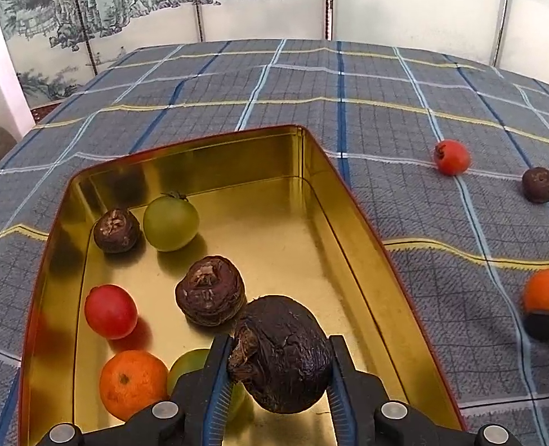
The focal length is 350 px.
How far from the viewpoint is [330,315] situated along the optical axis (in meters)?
0.190

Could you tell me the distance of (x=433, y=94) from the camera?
15.98 inches

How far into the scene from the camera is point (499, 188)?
0.263 m

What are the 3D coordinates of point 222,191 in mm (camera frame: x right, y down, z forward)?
(-40, -25, 268)

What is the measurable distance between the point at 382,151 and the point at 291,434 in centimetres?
25.0

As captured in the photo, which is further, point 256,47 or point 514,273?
point 256,47

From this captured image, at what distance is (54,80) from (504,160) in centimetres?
166.0

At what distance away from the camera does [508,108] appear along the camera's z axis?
0.395m

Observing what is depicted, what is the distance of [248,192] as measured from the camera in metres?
0.266

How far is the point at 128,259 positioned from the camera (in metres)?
0.227

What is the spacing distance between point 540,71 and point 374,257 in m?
1.039

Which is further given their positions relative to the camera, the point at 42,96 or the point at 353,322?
the point at 42,96

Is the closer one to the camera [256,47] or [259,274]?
[259,274]

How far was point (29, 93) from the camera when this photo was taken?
1.293 m

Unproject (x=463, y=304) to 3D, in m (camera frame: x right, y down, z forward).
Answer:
(0.116, 0.048, 0.185)

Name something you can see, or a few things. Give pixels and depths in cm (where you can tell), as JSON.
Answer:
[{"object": "red tomato", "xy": [110, 311], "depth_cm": 16.5}, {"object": "gold-lined red toffee tin", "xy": [394, 267]}, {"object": "dark wrinkled brown fruit", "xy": [282, 361], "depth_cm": 9.3}]

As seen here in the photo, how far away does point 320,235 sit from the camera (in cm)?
23.4

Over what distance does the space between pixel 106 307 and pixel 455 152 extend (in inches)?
11.10
